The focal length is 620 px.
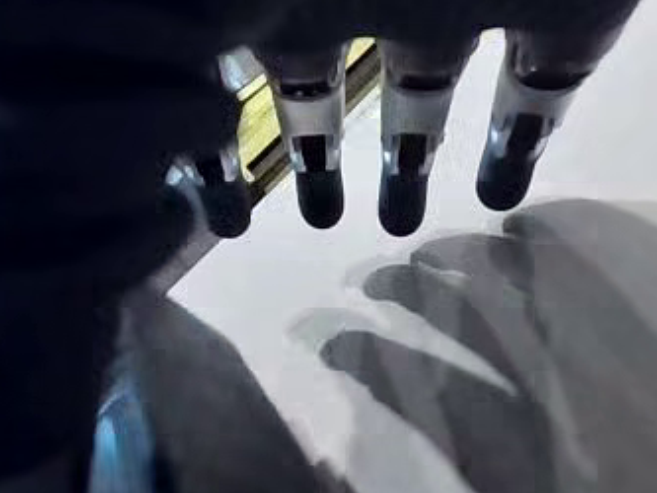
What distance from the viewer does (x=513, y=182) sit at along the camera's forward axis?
16.1 cm

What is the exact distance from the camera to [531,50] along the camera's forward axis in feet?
0.360

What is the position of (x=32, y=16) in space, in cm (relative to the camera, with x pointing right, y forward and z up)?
(-2.2, 4.8, 1.7)

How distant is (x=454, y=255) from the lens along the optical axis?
0.215 m

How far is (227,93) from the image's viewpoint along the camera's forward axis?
0.231ft

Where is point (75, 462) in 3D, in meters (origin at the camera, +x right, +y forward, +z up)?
(-0.028, 0.067, -0.024)

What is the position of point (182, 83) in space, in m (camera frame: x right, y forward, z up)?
(-0.014, 0.061, 0.015)

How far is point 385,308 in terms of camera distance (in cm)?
22.3

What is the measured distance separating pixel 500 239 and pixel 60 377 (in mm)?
170

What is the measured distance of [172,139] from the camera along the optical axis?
6.4cm

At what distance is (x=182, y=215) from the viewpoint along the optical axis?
72 millimetres

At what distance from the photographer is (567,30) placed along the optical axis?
0.098 meters

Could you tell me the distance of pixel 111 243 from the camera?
6.2 centimetres

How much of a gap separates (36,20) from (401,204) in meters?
0.128

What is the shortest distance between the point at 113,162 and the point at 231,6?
0.060 ft
